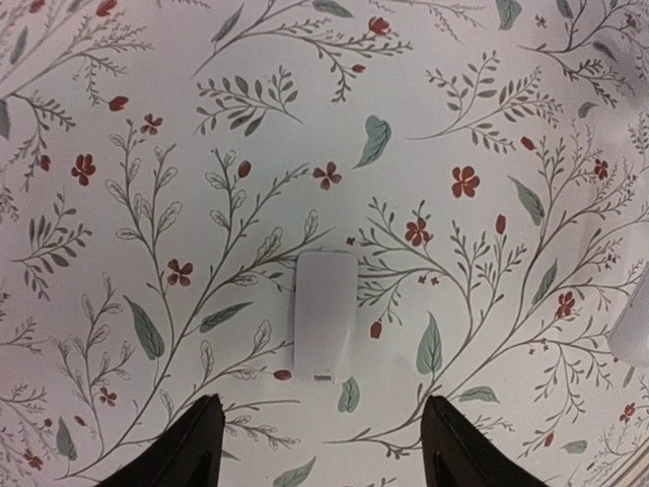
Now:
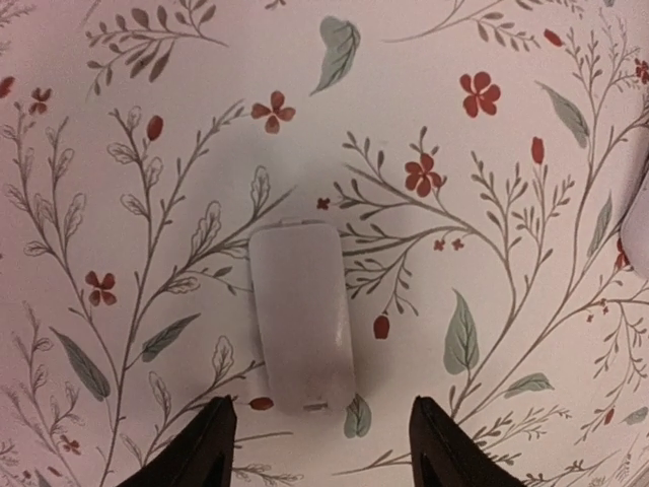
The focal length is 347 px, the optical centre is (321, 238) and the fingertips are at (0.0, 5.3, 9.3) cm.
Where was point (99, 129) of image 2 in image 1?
[201, 159]
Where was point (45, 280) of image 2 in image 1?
[130, 259]
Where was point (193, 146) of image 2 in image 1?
[270, 187]
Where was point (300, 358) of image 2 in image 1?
[318, 343]
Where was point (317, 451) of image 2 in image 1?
[315, 420]
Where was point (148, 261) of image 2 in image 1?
[222, 259]
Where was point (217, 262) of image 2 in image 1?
[273, 268]
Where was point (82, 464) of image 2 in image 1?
[113, 414]
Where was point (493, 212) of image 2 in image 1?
[462, 263]
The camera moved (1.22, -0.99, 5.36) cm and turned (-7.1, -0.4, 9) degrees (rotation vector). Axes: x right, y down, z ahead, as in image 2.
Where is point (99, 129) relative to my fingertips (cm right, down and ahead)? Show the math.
Match in image 1: (201, 159)
Lens distortion: too large to triangulate
Estimated depth ~ 9.7 cm
Right of the camera ~ -7.5 cm
Down from the camera ~ -3.7 cm
Offset = (right, down, depth) - fingertips = (-7.5, -3.7, 9.7) - (0.0, 5.3, 9.3) = (-7.5, -9.0, 0.4) cm
Would the fingertips close on that exact spot? no
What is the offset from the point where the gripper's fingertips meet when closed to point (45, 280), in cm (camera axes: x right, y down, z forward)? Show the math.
Match in image 1: (130, 259)
Lens distortion: too large to triangulate
Estimated depth ~ 10.2 cm
Right of the camera ~ -10.5 cm
Down from the camera ~ 1.6 cm
Offset = (right, down, depth) - fingertips = (-10.5, 1.6, 10.2) - (0.0, 5.3, 9.3) = (-10.5, -3.7, 0.9) cm
Would the fingertips close on that exact spot? no
